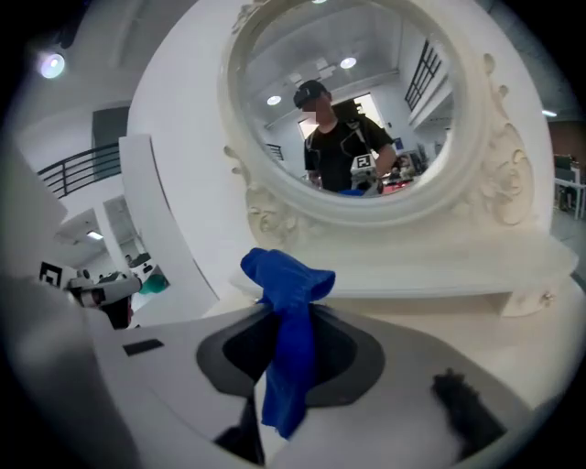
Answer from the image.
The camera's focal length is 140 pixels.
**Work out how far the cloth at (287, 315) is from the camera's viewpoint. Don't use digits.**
nine centimetres

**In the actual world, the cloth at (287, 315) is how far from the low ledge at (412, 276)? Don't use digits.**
eighteen centimetres

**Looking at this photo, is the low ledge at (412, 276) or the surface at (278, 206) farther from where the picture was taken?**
the surface at (278, 206)

